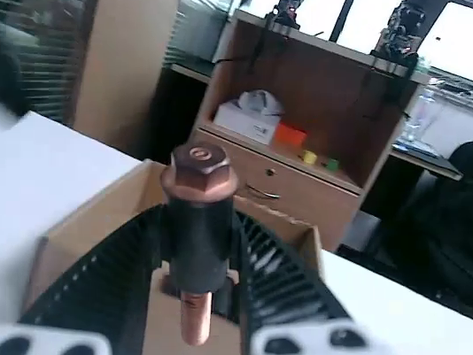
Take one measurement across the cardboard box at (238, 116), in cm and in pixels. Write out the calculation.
True size ≈ 16.0 cm
Edges: (219, 108), (274, 131)
Apparent size = √((274 - 219)² + (131 - 108)²) = 60 px
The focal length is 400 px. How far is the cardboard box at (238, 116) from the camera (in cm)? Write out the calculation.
Distance = focal length · true size / apparent size = 400 · 16.0 / 60 = 106.7 cm
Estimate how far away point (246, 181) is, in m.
1.047
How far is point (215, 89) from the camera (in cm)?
106.6
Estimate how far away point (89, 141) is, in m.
0.448
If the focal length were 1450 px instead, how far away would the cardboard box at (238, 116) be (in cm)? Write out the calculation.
Distance = focal length · true size / apparent size = 1450 · 16.0 / 60 = 386.7 cm
